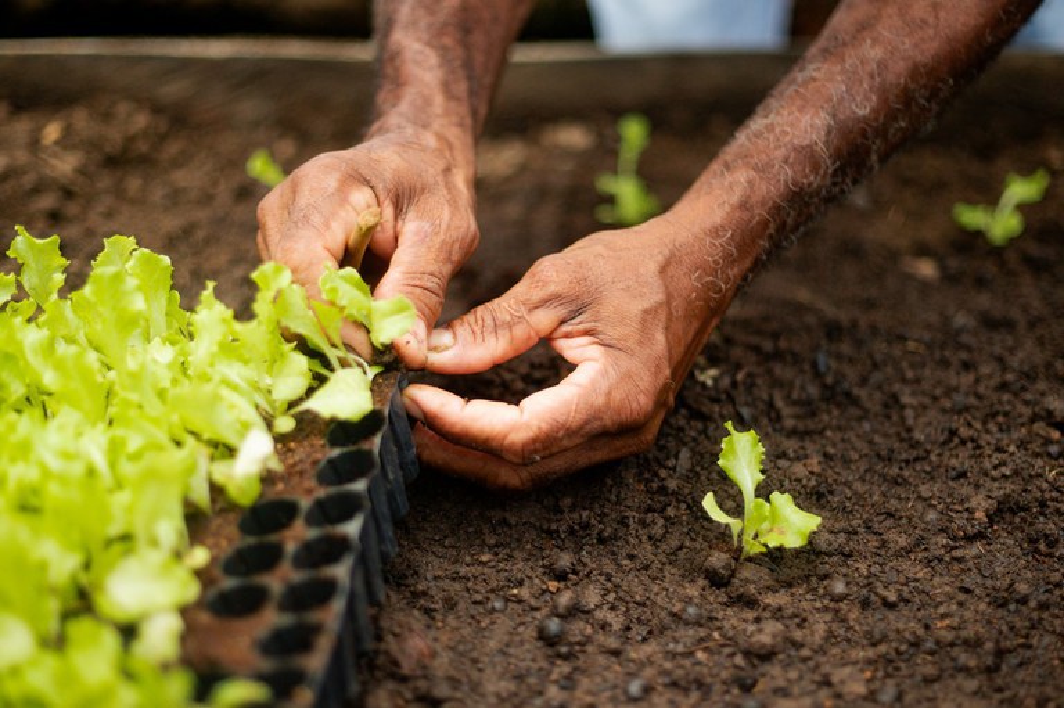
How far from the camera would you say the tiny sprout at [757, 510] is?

~559 mm

